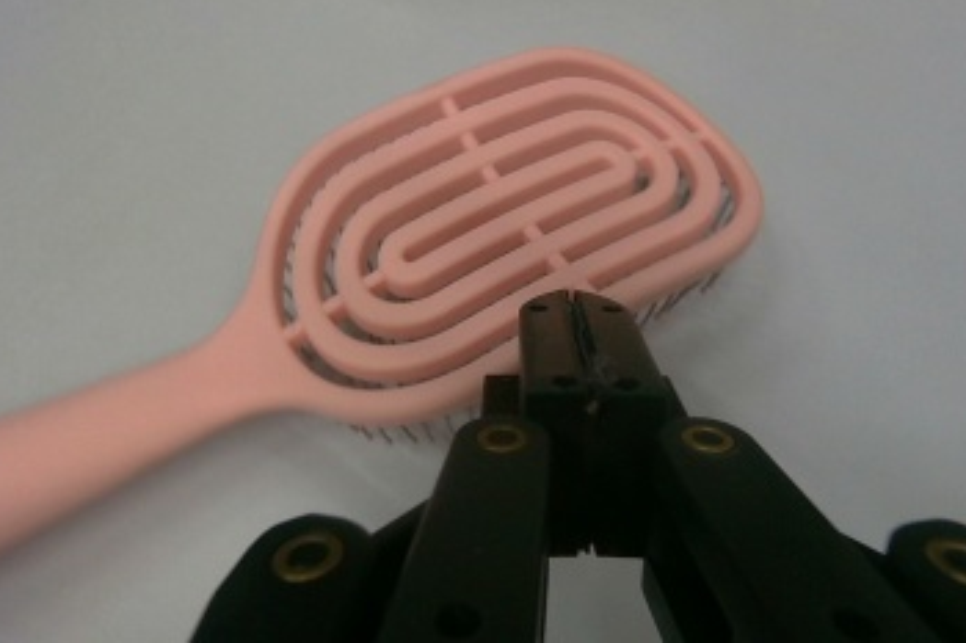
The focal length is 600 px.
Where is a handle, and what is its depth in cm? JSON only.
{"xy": [34, 465], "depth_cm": 12.5}
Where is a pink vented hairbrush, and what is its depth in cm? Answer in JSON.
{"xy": [542, 177], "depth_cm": 13.0}
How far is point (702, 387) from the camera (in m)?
0.147
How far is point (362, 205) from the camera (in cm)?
12.9
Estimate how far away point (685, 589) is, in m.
0.068
